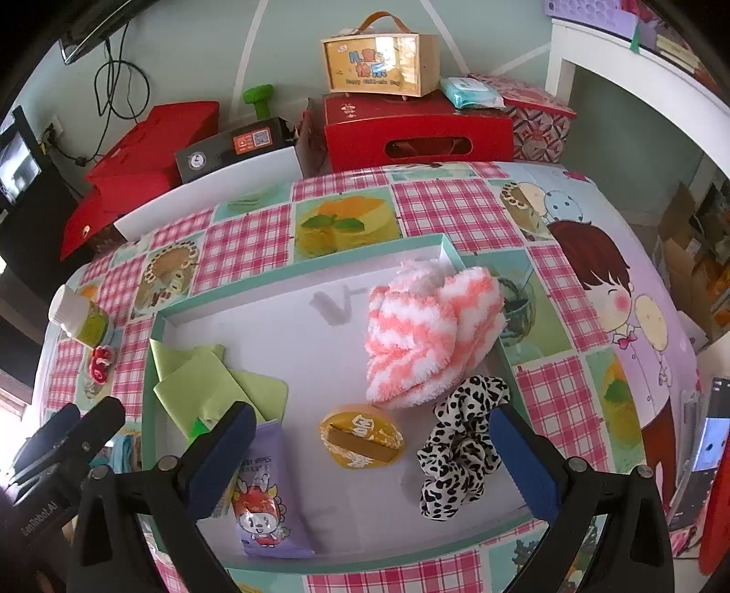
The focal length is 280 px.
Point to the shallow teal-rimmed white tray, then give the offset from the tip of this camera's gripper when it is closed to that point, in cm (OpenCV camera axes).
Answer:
(292,269), offset (-6.7, -8.1, 10.2)

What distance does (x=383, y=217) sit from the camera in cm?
28.6

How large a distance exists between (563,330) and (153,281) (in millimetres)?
472

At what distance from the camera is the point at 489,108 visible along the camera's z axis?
365mm

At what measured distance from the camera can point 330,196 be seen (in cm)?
31.1

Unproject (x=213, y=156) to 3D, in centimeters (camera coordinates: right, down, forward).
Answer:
(-24.0, -25.4, 32.5)

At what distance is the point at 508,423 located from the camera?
87 mm

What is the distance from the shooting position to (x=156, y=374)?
204 mm

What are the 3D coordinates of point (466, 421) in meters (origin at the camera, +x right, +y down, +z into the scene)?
(0.055, 0.058, 0.149)

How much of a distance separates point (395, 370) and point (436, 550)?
0.119 metres

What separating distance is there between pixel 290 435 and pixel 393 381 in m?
0.095

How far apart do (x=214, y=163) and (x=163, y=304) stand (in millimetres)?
233

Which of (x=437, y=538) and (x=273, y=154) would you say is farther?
(x=273, y=154)

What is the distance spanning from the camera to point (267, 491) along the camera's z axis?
0.496ft

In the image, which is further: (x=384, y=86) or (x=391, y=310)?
(x=384, y=86)

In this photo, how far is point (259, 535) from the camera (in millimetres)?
137

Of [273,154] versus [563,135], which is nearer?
[273,154]

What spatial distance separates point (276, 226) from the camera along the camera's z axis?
298 mm
